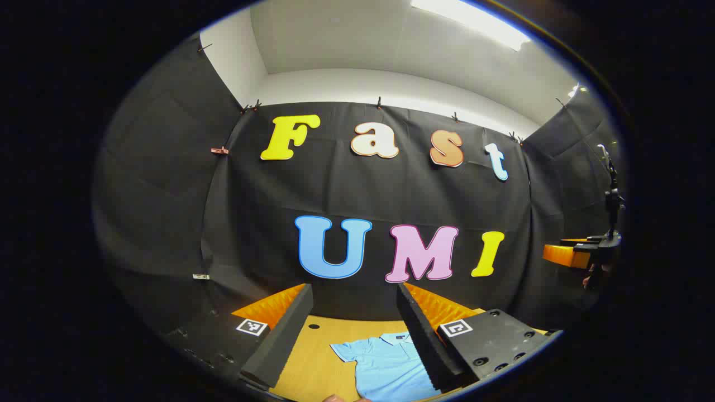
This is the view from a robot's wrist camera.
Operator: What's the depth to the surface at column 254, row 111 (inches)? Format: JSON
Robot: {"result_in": 35.5}
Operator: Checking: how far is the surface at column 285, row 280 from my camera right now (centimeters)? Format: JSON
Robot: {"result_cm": 73.5}
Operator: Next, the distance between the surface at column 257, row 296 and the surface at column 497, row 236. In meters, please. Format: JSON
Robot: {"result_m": 1.359}
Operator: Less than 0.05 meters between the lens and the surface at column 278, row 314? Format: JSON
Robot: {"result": false}
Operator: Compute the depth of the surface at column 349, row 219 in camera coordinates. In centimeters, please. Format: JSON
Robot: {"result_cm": 76.9}
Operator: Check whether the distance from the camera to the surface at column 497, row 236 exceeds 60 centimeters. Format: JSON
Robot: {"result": true}
